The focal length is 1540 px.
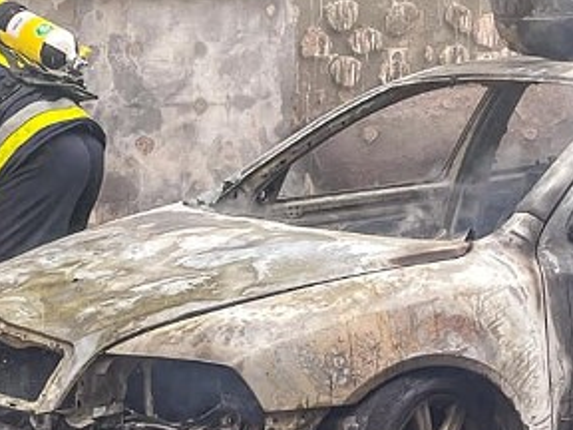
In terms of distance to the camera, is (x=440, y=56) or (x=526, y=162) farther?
(x=440, y=56)

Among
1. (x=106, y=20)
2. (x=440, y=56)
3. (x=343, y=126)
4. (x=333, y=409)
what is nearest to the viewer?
(x=333, y=409)

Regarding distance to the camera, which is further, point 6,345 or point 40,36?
point 40,36

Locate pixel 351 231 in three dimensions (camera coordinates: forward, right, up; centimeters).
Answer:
(560, 23, -6)

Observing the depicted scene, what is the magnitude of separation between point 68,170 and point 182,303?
1.87 m

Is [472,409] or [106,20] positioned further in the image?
[106,20]

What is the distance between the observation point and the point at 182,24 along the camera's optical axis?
27.2 feet

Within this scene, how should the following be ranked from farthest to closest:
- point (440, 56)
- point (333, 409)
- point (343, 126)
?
point (440, 56) > point (343, 126) > point (333, 409)

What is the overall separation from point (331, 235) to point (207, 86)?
3549mm

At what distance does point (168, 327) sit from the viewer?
4.34m

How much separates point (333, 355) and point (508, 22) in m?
2.11

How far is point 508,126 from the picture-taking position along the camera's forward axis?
6.19 meters

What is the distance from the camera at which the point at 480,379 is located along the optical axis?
15.2 feet

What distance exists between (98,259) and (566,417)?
1.54 metres

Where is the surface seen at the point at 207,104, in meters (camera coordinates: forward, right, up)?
(8.44, -0.43, 0.61)

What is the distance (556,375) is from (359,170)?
3.93 m

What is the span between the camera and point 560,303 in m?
4.76

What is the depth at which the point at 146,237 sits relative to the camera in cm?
518

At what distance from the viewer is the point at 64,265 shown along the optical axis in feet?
16.3

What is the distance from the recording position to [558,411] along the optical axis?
4755 mm

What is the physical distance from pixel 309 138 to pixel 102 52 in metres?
2.46

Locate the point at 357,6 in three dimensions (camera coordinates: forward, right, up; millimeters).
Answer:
(9016, 409, 1212)

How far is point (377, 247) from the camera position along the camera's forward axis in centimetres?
480
